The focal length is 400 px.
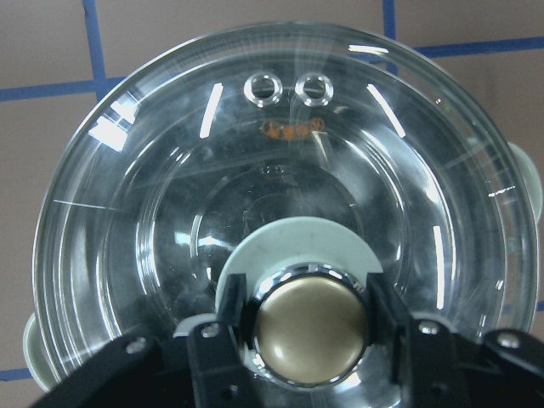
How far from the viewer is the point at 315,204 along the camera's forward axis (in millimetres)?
184

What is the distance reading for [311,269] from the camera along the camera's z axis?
5.41 inches

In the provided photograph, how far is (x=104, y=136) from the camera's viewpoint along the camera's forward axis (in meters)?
0.17

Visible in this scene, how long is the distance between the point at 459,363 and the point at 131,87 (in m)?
0.16

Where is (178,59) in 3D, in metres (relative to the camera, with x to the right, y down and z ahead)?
(-0.044, -0.063, 0.173)

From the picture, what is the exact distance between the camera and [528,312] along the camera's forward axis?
17.9 centimetres

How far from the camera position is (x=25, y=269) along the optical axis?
1.104 feet

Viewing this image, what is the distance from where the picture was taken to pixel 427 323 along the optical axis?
0.11 meters

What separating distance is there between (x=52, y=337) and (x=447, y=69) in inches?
13.37

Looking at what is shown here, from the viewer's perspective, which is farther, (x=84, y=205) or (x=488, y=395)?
(x=84, y=205)

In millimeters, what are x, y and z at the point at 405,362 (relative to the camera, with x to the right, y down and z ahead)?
(31, 39, 98)

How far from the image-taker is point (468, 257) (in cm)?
18.1

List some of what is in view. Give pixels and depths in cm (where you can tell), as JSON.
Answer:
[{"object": "rounded gold knob", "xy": [311, 333], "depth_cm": 13.4}, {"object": "clear glass lid", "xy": [152, 212]}]

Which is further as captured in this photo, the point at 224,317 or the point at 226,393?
the point at 224,317

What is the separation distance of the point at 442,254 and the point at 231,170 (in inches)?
4.12

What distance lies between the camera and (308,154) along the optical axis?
183 millimetres

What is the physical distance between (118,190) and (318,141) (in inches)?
3.65

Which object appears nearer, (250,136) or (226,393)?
(226,393)
